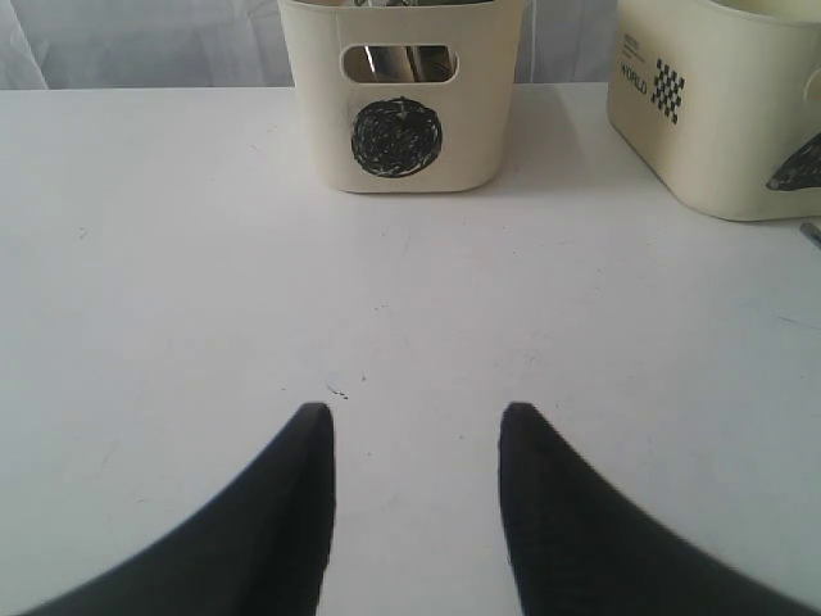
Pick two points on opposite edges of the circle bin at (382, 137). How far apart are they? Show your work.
Actual span ≈ 15.3 cm
Edges: (298, 96), (509, 96)
Span in the image = 509 - 298 = 211 px
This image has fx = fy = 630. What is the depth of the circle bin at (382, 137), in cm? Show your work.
Distance = focal length · actual span / span in the image = 630 · 15.3 / 211 = 45.7 cm
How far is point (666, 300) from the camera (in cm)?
39.0
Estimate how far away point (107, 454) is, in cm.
30.3
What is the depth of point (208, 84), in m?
0.759
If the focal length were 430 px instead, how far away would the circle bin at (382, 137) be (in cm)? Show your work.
Distance = focal length · actual span / span in the image = 430 · 15.3 / 211 = 31.2 cm
